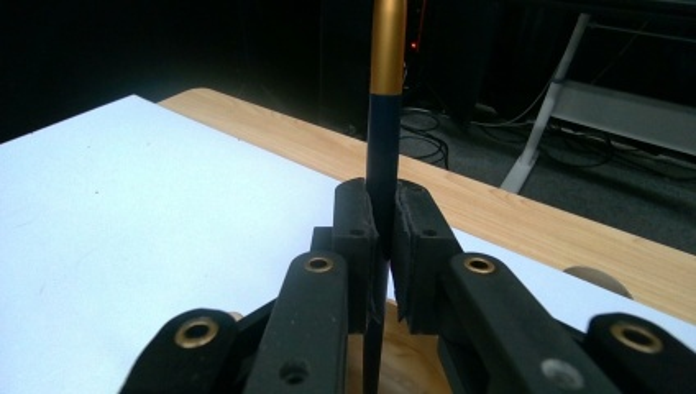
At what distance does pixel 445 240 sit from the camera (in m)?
0.078

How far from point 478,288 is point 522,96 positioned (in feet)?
6.137

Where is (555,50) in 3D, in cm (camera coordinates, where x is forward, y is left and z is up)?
(150.2, -88.9, 63.0)

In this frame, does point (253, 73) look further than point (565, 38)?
No

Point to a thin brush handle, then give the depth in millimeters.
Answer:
(386, 123), 91 millimeters

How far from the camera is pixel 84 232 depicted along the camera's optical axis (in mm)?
277

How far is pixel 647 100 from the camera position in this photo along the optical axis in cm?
119.2

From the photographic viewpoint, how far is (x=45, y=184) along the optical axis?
321mm

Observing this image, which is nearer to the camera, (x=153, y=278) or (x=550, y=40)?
(x=153, y=278)

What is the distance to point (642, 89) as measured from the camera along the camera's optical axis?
1.205 m

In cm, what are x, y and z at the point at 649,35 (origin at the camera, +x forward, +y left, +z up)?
(112.9, -96.6, 52.0)

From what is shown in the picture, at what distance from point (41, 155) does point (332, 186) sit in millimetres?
300

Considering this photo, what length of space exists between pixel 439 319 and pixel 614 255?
11.27 inches

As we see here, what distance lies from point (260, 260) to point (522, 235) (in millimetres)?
218

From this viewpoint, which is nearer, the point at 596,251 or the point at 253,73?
the point at 596,251

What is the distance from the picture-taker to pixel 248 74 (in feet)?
4.342

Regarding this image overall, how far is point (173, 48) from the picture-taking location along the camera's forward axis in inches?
40.08

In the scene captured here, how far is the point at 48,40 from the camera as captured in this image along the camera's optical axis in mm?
749
